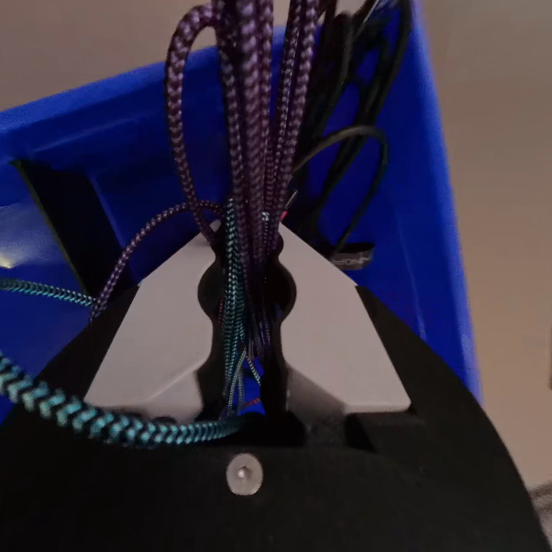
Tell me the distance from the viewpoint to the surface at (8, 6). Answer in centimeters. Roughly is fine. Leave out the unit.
14
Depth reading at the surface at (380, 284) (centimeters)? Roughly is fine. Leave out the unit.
18
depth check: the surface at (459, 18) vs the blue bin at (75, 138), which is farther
surface at (459, 18)
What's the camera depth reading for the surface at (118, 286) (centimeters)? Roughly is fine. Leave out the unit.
15
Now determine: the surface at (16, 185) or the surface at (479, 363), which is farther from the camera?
surface at (479, 363)
